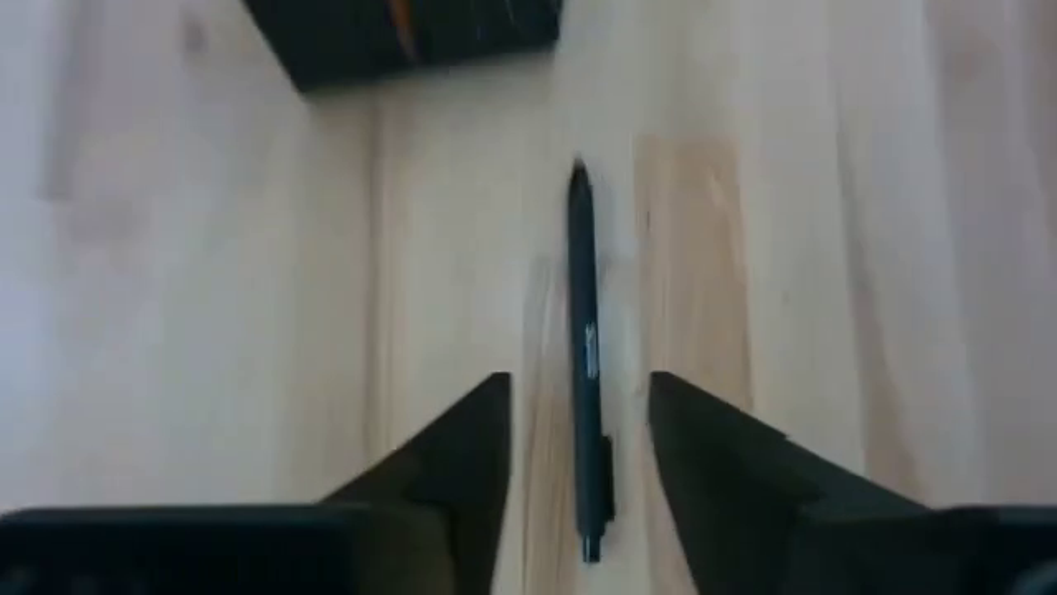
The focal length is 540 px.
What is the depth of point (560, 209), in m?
0.21
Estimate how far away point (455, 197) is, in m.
0.21
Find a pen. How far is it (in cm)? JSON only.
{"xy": [582, 364], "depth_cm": 20.1}
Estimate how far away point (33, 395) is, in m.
0.19
